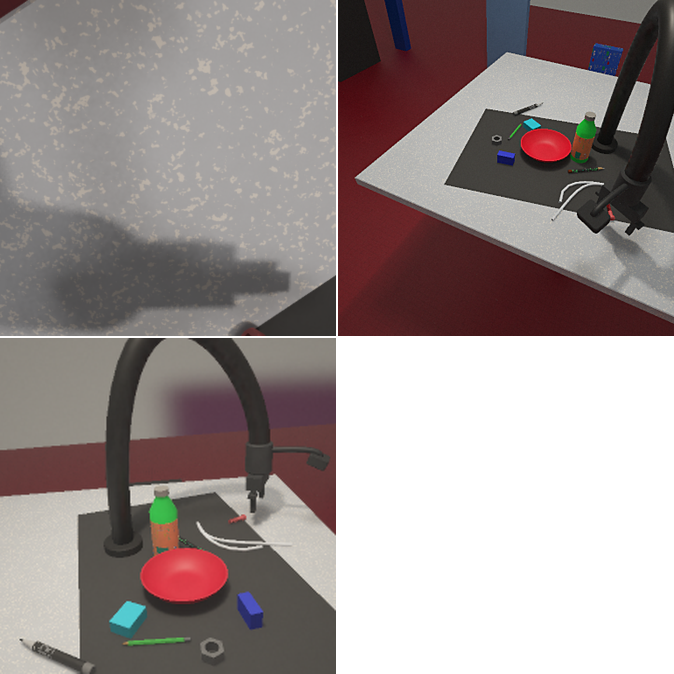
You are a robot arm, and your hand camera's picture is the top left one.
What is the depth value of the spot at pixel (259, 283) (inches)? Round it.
7

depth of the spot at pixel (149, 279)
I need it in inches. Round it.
7

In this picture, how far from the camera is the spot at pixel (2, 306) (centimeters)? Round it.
19

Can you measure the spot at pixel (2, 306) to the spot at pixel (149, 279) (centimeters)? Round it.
8

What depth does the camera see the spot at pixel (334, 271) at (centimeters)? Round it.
17

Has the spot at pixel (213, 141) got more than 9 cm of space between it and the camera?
yes

